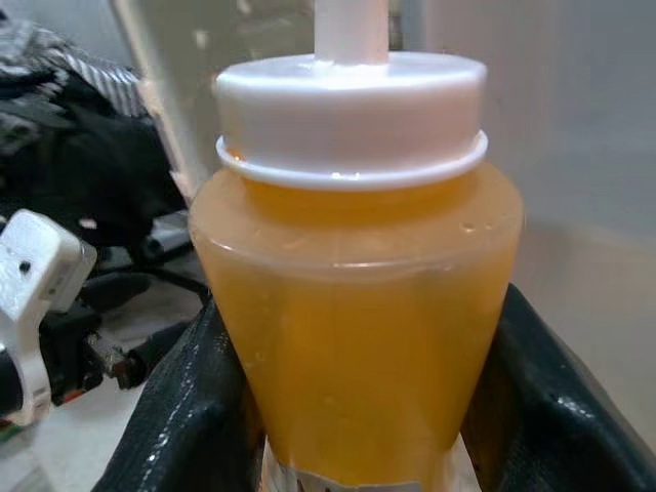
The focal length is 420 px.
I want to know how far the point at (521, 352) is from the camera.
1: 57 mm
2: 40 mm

1

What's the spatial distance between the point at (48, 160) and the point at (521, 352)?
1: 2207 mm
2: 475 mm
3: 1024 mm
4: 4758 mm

3

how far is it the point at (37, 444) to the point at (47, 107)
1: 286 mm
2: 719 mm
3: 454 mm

2

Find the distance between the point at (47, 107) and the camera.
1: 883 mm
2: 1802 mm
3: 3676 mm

1

